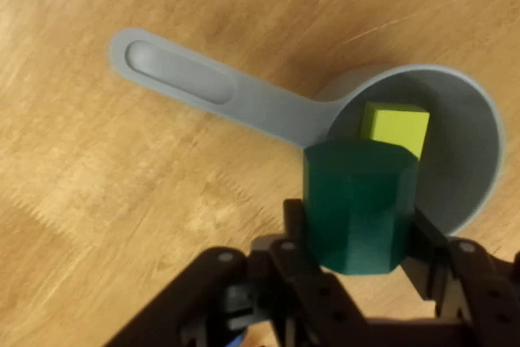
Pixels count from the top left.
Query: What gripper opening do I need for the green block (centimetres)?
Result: Just about 3.7cm.
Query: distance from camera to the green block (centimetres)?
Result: The green block sits about 13.3cm away.
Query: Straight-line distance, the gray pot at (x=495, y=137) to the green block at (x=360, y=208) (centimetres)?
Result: Around 8.6cm.
